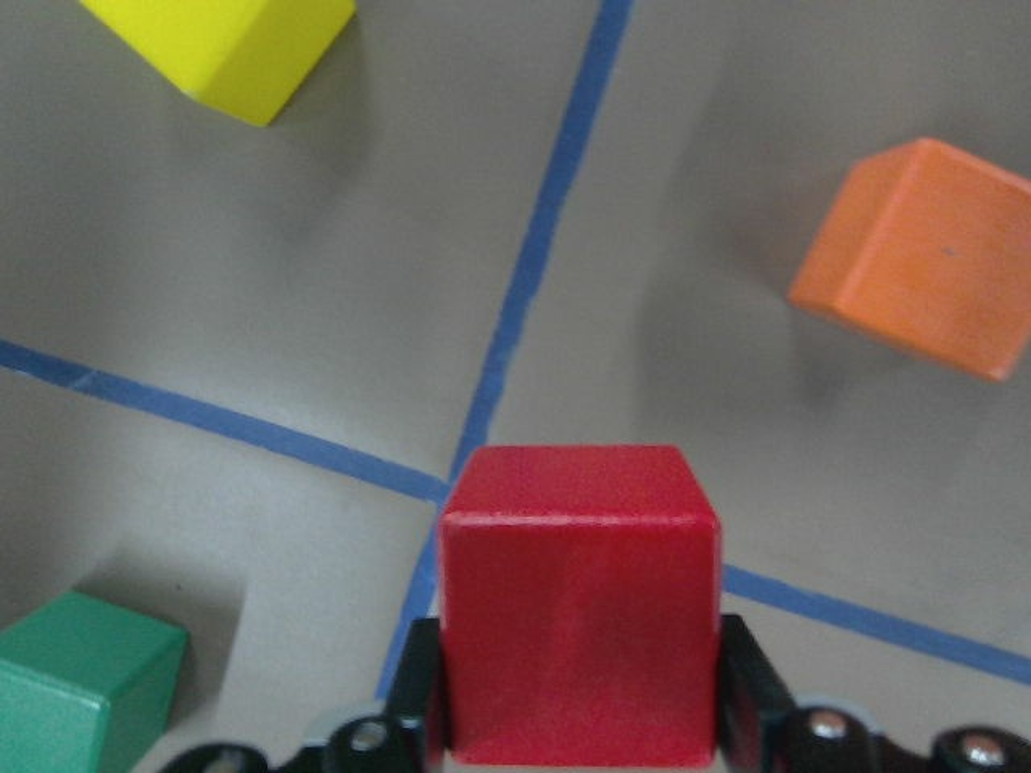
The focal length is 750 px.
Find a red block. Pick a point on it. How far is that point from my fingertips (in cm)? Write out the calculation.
Where the fingertips would meet: at (573, 656), depth ≈ 16.0 cm
Red block: at (582, 548), depth ≈ 13.0 cm
Forward = object depth - fingertip depth = 13.0 - 16.0 = -3.0 cm
Right of the fingertips ≈ -0.1 cm
Down from the fingertips ≈ -2.9 cm
Distance = √(forward² + right² + down²) = √((-3.0)² + (-0.1)² + (-2.9)²) = 4.2 cm
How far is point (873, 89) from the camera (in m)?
0.23
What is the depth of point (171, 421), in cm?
26.5
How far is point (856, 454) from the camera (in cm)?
25.0
